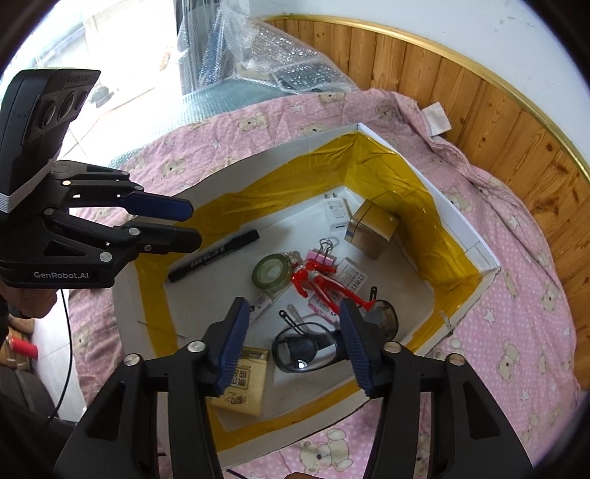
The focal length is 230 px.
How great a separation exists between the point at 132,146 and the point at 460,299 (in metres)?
0.785

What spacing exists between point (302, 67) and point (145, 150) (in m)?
0.462

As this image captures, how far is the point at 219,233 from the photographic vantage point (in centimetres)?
26.6

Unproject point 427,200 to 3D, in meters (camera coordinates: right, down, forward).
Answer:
(0.138, -0.044, 0.200)

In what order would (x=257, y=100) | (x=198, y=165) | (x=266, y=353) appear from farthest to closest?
1. (x=257, y=100)
2. (x=198, y=165)
3. (x=266, y=353)

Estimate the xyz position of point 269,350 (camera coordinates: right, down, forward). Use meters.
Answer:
(-0.025, 0.117, 0.230)

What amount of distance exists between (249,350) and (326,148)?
0.236 metres

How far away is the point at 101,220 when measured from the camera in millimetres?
343

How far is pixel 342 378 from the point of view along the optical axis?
21.2cm

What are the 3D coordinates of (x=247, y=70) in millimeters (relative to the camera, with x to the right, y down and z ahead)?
(-151, -593, 601)

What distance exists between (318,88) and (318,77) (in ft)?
0.159

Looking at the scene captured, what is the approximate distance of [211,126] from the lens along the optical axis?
414 millimetres

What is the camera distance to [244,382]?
192 millimetres

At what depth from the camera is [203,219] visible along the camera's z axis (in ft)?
0.767

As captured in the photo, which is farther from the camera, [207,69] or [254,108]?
[207,69]

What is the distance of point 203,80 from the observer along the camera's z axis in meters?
0.695

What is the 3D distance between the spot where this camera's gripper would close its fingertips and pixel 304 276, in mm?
123

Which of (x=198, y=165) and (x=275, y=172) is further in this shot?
(x=198, y=165)

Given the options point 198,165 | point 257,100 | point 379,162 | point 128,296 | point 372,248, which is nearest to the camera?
point 128,296

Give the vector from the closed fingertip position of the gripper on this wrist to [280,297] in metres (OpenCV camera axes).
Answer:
(-0.014, 0.026, 0.131)

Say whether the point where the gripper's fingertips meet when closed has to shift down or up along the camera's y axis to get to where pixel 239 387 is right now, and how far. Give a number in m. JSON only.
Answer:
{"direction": "down", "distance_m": 0.106}

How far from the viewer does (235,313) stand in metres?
0.101

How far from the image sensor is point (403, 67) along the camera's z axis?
34.3cm

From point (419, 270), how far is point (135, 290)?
12.89 inches

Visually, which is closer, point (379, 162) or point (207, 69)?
point (379, 162)

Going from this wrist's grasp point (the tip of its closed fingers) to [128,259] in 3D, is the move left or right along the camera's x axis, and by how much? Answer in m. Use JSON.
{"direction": "left", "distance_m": 0.091}

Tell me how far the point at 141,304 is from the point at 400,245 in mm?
312
